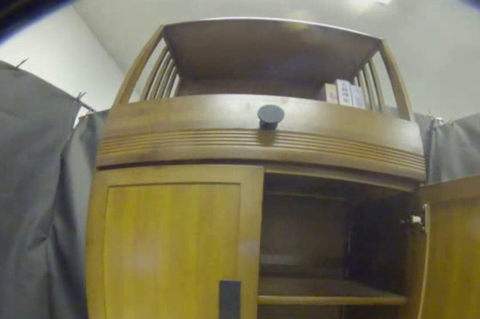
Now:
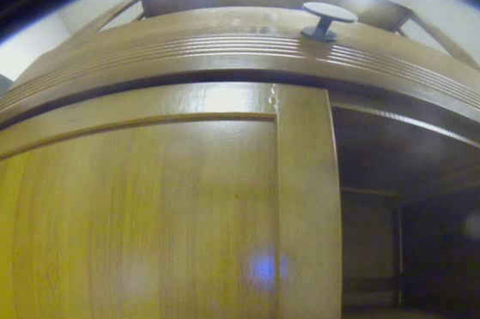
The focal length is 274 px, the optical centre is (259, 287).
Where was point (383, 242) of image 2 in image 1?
[332, 234]
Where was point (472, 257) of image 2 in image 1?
[379, 246]
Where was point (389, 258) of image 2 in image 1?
[336, 246]
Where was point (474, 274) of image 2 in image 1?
[379, 257]
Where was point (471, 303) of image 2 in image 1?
[377, 275]
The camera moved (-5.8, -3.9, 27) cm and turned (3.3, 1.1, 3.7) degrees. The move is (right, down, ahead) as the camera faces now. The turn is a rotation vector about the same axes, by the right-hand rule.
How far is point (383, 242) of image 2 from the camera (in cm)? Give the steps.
In image 1: (332, 234)
Lens distortion: too large to triangulate
Depth by eye ≈ 48.7 cm
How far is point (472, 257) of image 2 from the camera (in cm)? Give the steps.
In image 1: (379, 246)
Lens distortion: too large to triangulate
Depth by eye ≈ 30.8 cm
